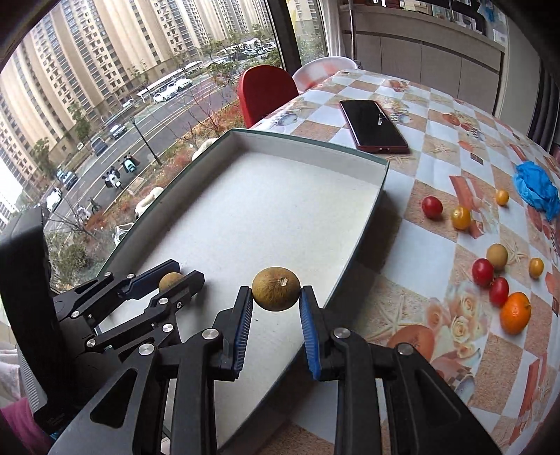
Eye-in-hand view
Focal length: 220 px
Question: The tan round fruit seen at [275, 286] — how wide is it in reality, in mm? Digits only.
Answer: 26

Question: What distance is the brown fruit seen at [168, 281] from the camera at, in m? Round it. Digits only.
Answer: 0.16

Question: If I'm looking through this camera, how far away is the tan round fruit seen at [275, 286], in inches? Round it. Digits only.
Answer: 4

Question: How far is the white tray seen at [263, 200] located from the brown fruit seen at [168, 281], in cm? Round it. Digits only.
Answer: 13

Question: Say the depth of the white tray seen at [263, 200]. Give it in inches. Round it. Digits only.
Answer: 9

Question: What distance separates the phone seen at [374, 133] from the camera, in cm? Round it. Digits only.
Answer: 25

